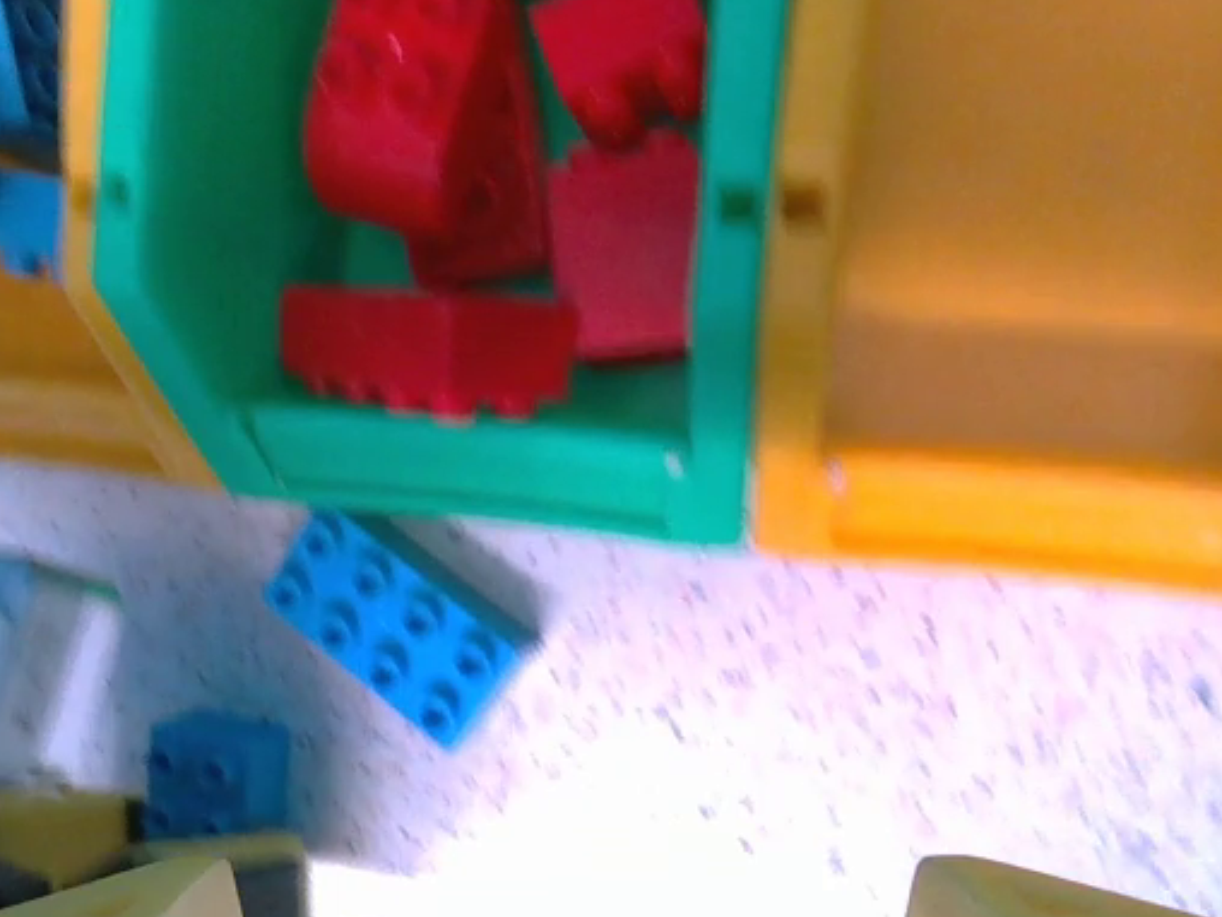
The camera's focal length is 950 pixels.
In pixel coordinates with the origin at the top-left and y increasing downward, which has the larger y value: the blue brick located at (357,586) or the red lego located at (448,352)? the blue brick
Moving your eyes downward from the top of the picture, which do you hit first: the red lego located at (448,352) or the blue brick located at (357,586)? the red lego
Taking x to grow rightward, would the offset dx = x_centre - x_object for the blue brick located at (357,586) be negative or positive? positive
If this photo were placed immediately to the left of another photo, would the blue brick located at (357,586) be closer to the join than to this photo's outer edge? no
